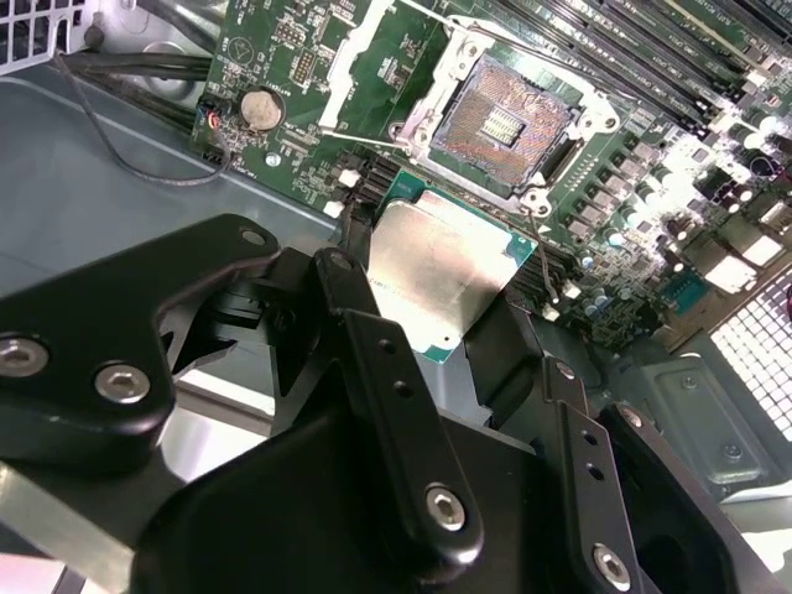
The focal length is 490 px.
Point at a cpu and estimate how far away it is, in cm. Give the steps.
Position in the image: (433, 265)
Edge pixels: (378, 220), (486, 307)
Span in pixels = sqrt((486 - 378)**2 + (307 - 220)**2) = 139 px
Real span ~ 4.3 cm
Depth = focal length * real span / span in pixels = 490 * 4.3 / 139 = 15.2 cm
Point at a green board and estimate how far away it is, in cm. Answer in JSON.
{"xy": [297, 48], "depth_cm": 23.4}
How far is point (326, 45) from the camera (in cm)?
23.3
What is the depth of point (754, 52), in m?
0.226
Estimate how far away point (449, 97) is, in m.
0.240
